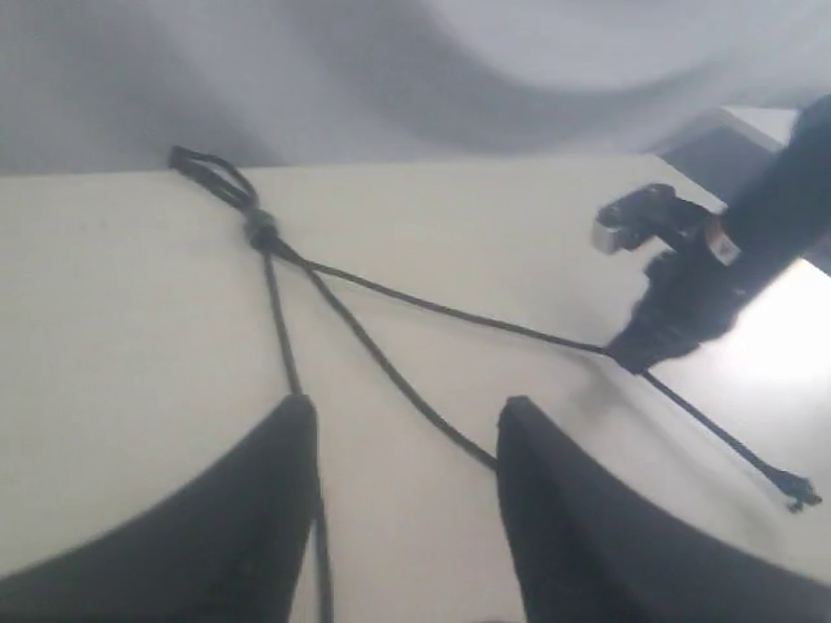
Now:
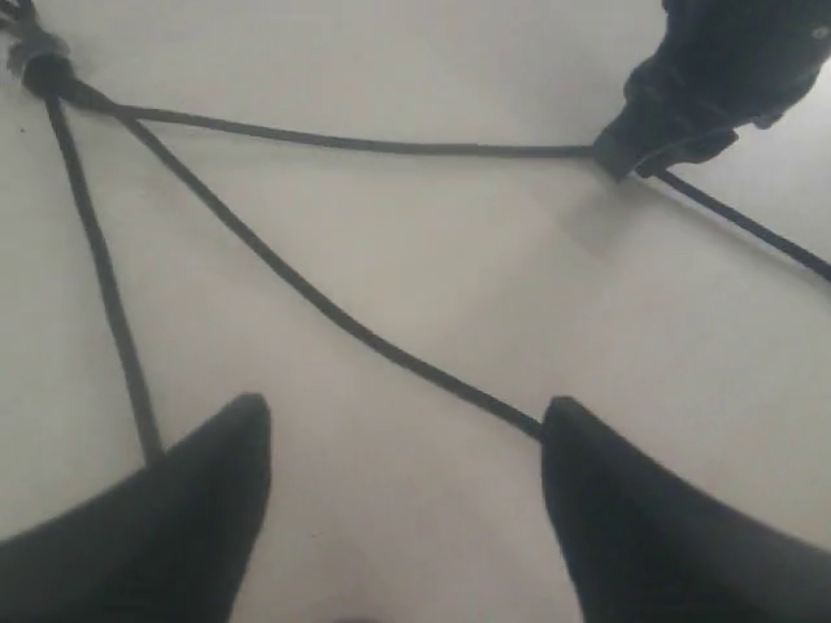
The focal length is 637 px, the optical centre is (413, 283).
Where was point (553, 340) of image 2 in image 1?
hidden
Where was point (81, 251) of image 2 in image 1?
[277, 337]
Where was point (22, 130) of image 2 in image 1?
[244, 264]
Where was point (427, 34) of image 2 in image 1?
[494, 261]
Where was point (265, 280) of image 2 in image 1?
[388, 378]
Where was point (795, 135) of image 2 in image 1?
[736, 371]
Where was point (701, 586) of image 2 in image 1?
on the gripper
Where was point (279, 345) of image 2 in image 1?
[396, 416]
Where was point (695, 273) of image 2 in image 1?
[666, 437]
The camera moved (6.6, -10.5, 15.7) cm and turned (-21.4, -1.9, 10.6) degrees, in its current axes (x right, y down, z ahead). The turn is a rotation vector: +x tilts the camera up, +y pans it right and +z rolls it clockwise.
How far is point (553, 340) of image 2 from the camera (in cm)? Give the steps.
In image 1: hidden, so can't triangulate
Depth ≈ 31.4 cm
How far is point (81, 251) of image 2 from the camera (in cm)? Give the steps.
In image 1: (277, 337)
Lens distortion: small
Without the rotation = (277, 337) rotated by (21.4, 1.9, -10.6) degrees = (285, 119)
Shift in x = 285 - 81 = 204 px
Pixels from centre = 285 - 413 = -128 px
Depth = (focal length × move right - pixels from centre × move ahead) / shift = (637 × 6.6 - (-128) × 15.7) / 204 = (4204.2 - (-2009.6)) / 204 = 6213.8 / 204 = 30.5 cm
